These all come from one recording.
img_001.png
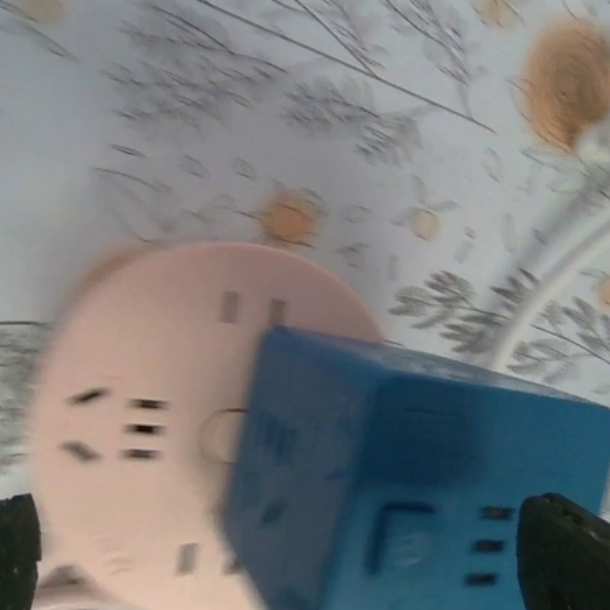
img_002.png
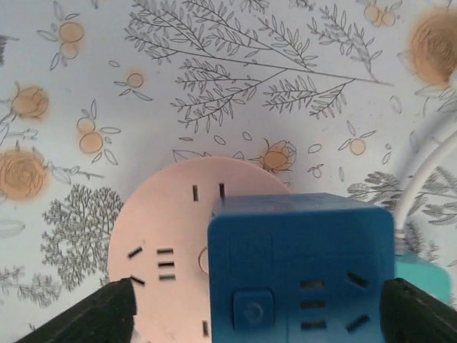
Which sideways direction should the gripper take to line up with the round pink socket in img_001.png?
left
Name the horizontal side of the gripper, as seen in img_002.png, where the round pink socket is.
left
